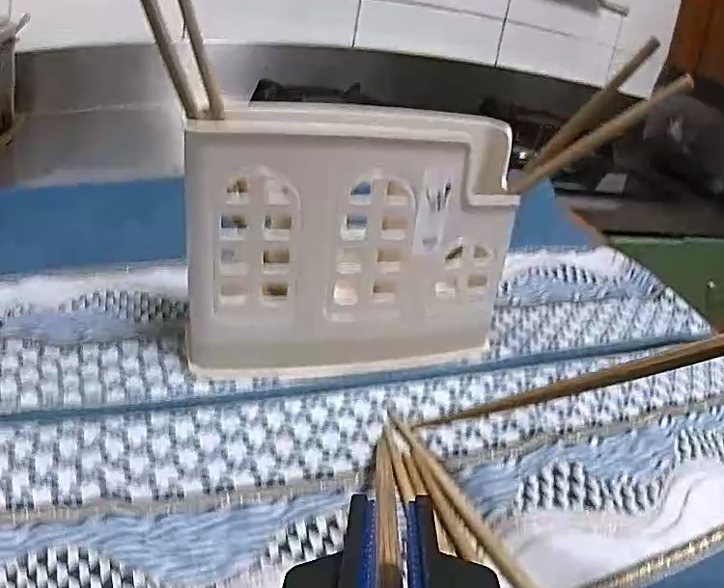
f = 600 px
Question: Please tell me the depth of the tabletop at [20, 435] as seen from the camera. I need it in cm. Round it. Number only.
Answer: 27

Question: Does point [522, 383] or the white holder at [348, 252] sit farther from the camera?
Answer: point [522, 383]

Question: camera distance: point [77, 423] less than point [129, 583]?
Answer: no

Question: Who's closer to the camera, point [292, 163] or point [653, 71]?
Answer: point [292, 163]

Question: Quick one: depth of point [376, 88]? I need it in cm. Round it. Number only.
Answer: 114

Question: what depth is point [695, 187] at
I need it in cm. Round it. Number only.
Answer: 105

